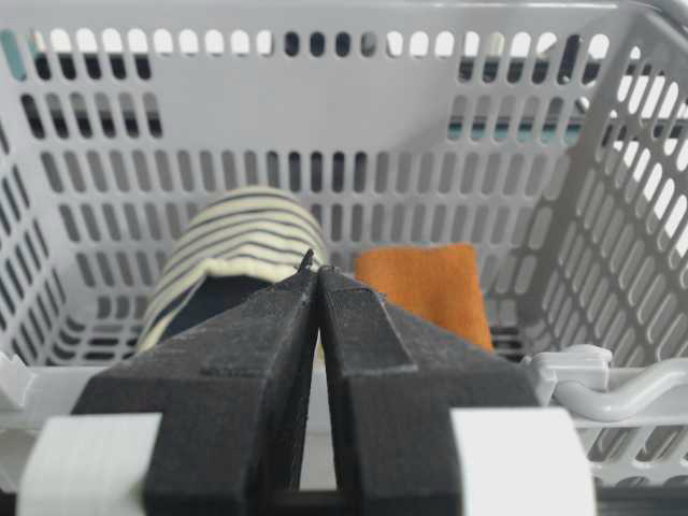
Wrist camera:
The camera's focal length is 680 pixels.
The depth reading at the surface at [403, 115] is 415mm.
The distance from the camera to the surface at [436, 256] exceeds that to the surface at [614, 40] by 65mm.
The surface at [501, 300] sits 529mm from the camera.
